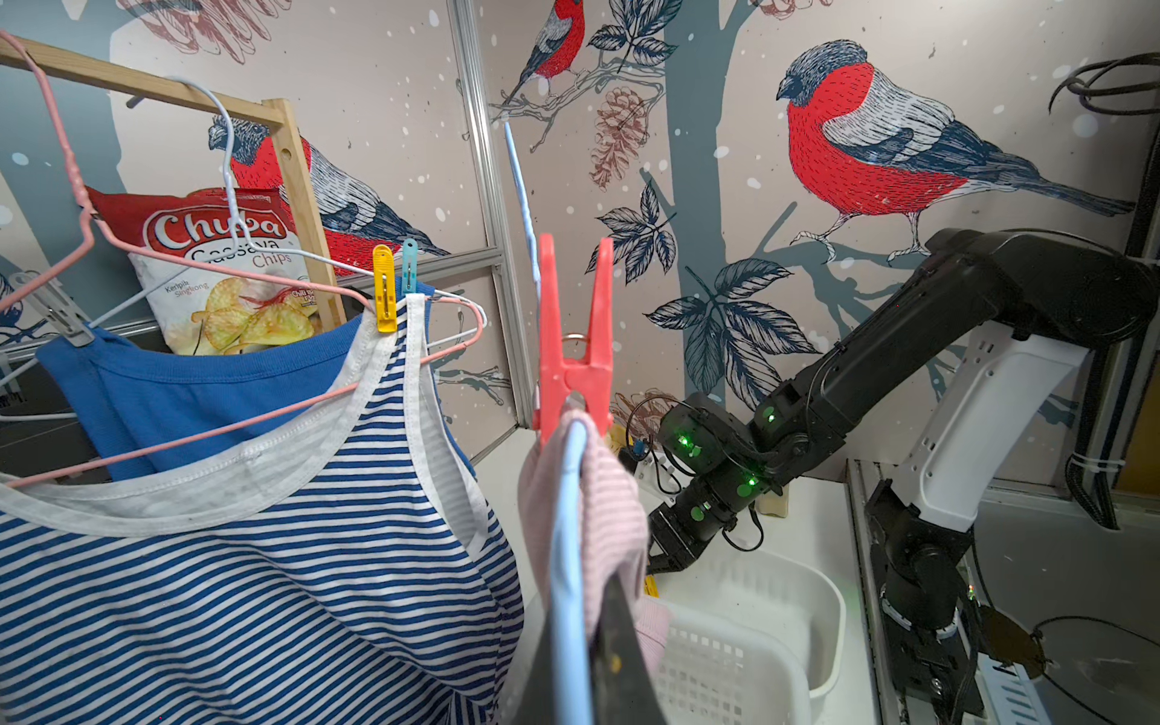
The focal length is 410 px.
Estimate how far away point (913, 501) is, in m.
0.414
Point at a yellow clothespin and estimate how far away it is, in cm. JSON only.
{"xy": [384, 258], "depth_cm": 28.0}
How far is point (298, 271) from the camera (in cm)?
51.9
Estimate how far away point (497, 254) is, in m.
0.951
